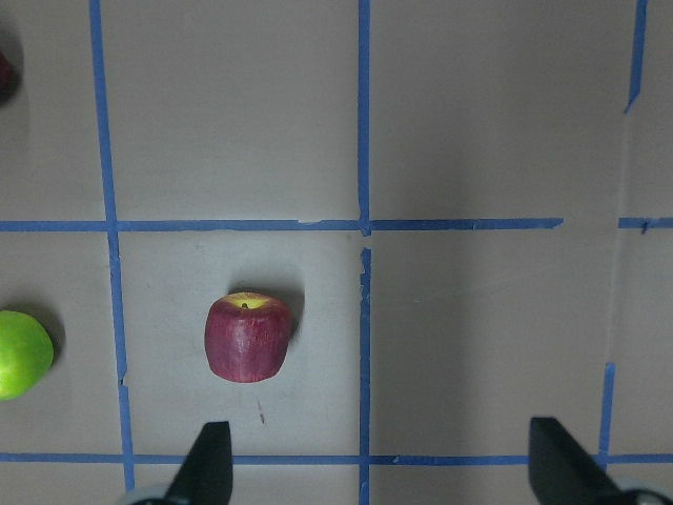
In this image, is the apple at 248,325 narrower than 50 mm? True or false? False.
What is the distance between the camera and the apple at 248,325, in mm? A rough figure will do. 405 mm.
